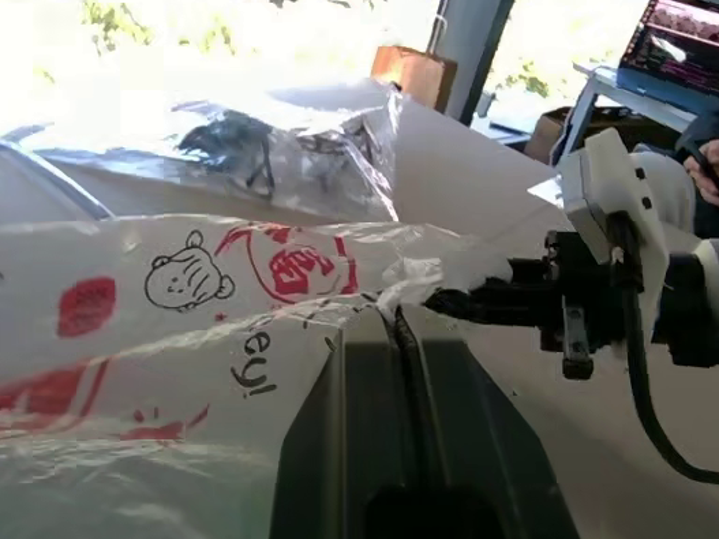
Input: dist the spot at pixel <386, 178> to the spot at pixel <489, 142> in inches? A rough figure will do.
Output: About 11 in
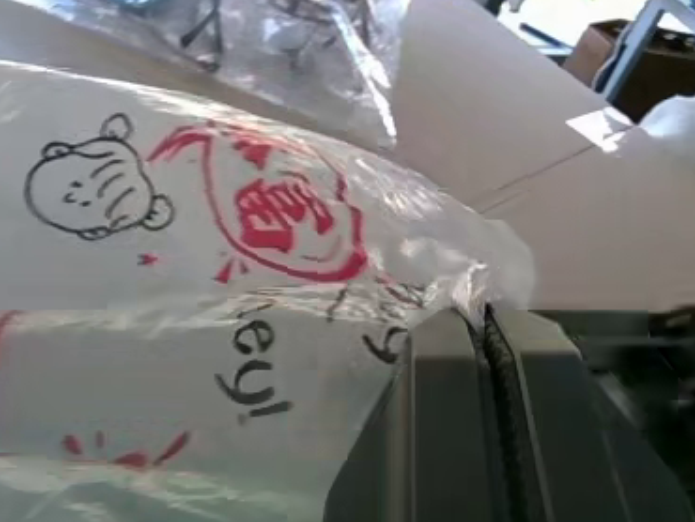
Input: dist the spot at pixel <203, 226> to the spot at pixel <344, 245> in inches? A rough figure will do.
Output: About 1 in
